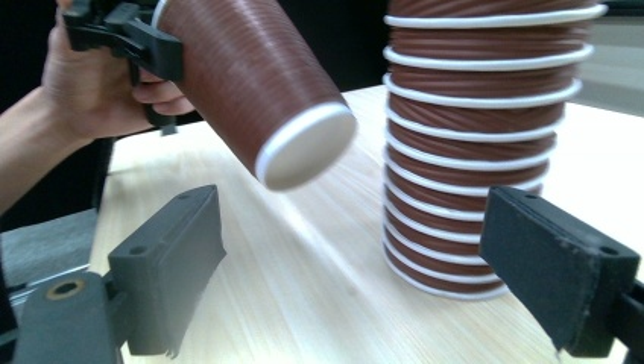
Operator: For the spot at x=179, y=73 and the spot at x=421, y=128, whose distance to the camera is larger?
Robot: The farther one is the spot at x=179, y=73.
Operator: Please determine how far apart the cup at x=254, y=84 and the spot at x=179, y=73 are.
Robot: Looks like 5 cm.
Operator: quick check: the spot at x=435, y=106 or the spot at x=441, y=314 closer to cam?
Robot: The spot at x=435, y=106 is in front.
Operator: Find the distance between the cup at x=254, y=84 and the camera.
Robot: Its depth is about 16 cm.
